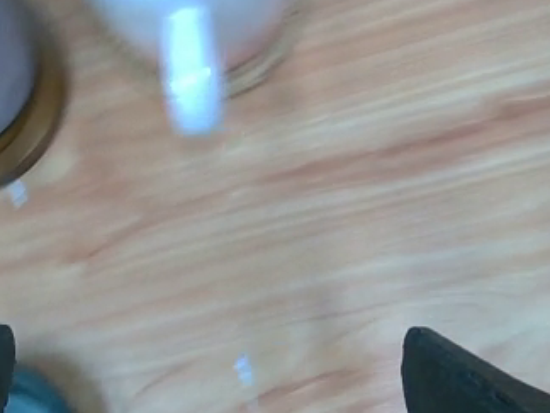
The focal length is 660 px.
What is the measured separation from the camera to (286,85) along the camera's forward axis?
1.030 ft

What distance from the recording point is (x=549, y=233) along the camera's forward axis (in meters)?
0.294

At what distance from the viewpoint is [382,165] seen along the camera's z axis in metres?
0.304

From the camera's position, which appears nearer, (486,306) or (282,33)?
(486,306)

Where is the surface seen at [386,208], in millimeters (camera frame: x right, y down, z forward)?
(49, 1, 300)

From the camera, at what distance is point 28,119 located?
30.4 cm

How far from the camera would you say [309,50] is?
0.317m

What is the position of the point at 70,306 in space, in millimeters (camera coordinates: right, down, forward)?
(-94, 46, 296)

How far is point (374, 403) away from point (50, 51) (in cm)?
22.1

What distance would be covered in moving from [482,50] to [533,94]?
0.100ft

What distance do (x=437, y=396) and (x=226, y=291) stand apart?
0.577ft

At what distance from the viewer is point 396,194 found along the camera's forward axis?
0.986 ft

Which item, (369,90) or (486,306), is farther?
(369,90)

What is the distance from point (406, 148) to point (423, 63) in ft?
0.135

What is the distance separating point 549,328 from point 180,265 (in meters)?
0.162

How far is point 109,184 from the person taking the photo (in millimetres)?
308

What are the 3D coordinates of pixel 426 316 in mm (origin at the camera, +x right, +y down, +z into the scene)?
(66, 48, 289)

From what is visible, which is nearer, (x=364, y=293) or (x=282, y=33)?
(x=364, y=293)

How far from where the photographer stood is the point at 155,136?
31.1 centimetres

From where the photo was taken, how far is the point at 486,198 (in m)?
0.299

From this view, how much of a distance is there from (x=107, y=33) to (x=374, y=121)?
13.3 centimetres
